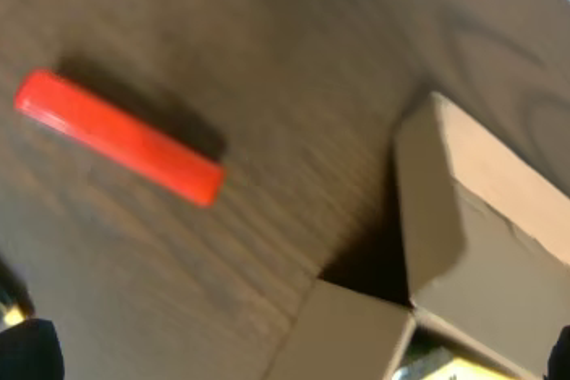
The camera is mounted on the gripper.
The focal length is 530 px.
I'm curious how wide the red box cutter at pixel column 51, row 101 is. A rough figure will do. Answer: 2 centimetres
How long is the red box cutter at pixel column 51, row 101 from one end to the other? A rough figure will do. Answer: 10 centimetres
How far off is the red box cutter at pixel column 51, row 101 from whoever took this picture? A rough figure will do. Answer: 23 centimetres
